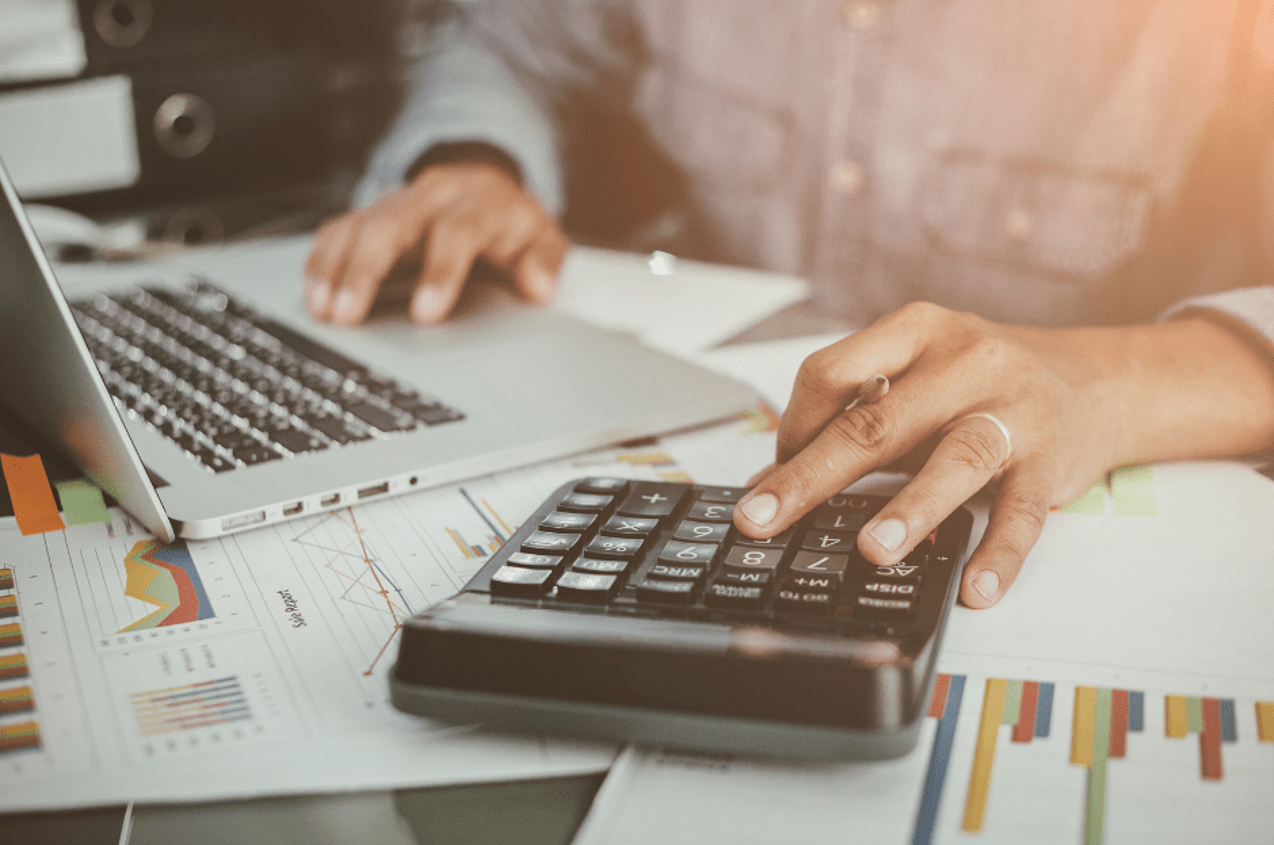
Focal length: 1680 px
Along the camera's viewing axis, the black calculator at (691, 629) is 0.454 meters out.
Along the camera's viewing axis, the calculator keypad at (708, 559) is 0.488 meters out.
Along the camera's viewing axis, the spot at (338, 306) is 0.726 meters out.
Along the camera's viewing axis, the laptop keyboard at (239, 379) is 0.634 meters out.
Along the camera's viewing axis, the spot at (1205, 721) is 0.457 meters out.
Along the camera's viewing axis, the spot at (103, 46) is 0.938 meters out.
